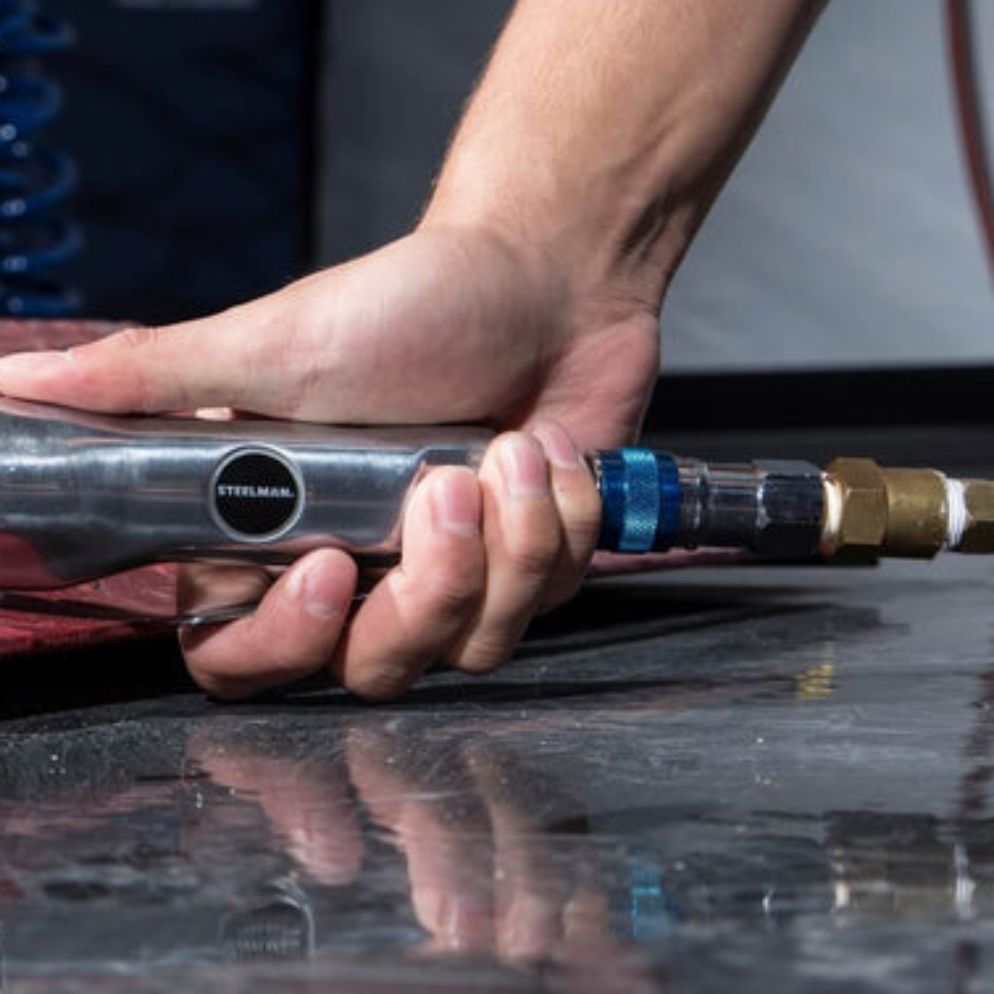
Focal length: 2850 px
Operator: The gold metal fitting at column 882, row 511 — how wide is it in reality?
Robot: 0.018 metres
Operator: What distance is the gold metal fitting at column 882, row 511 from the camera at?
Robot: 0.576 metres
